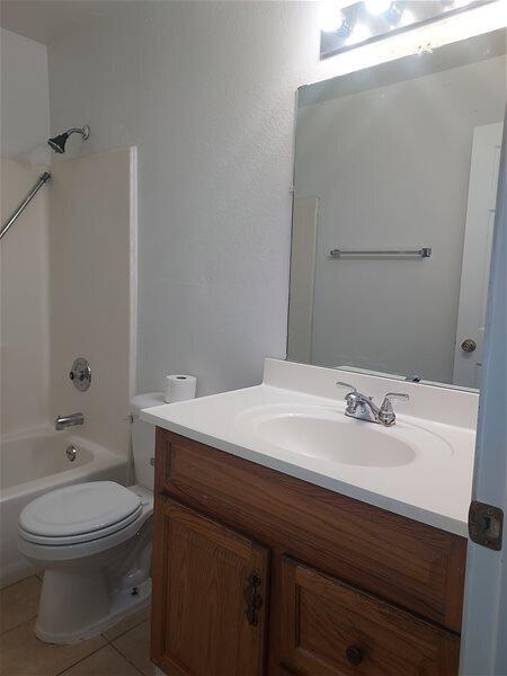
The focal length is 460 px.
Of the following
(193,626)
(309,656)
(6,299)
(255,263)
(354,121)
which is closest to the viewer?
(309,656)

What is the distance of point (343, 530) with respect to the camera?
823 millimetres

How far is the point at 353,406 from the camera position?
3.90ft

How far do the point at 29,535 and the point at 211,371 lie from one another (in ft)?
2.53

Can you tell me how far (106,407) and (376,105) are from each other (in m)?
1.66

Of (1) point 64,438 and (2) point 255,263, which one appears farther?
(1) point 64,438

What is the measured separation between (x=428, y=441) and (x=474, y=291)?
39cm

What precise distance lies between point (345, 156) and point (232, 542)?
3.54 ft

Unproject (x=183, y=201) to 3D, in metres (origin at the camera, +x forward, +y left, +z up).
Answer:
(1.74, 0.27, 0.52)

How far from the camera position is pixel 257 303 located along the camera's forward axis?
5.09ft

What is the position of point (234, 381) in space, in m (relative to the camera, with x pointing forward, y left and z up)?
(1.64, 0.07, -0.16)

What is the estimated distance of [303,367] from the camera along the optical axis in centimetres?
142

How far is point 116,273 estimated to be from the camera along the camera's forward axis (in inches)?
79.6

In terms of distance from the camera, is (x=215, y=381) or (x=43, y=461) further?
(x=43, y=461)

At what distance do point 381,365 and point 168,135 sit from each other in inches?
47.6

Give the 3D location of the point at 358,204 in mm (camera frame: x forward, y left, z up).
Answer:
(1321, -305, 386)

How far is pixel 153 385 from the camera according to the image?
194 cm

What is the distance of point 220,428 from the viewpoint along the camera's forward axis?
41.2 inches

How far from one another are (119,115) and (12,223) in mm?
779

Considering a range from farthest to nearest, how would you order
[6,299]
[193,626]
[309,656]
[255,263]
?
1. [6,299]
2. [255,263]
3. [193,626]
4. [309,656]

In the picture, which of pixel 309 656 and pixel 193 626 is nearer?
pixel 309 656

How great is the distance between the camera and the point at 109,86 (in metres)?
2.00

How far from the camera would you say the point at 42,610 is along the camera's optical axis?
1548 mm
